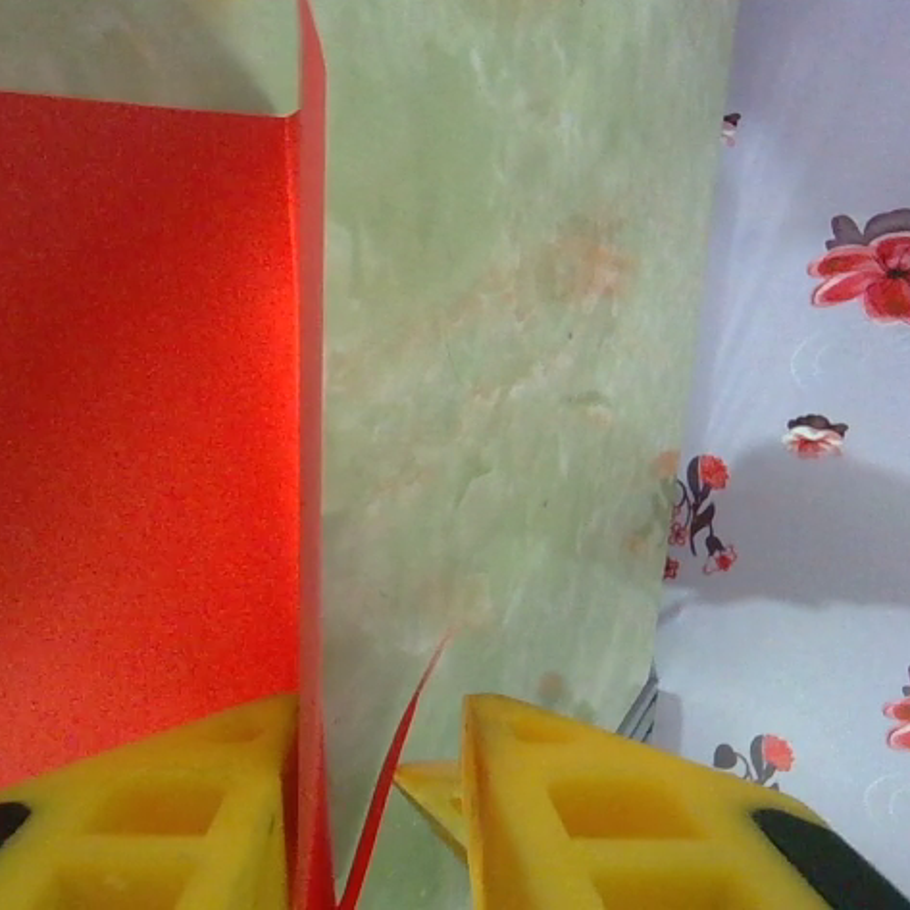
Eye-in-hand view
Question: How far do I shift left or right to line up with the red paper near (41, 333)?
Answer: The lateral offset of the red paper near (41, 333) from the gripper fingertips is 4.9 centimeters left.

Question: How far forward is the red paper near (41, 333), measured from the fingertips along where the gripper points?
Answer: The approach depth from the fingertips to the red paper near (41, 333) is about 3.0 centimeters.

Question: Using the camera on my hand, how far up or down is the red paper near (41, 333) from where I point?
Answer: Aligning the fingers with the red paper near (41, 333), as seen in the wrist camera, takes a vertical move of 3.5 centimeters up.

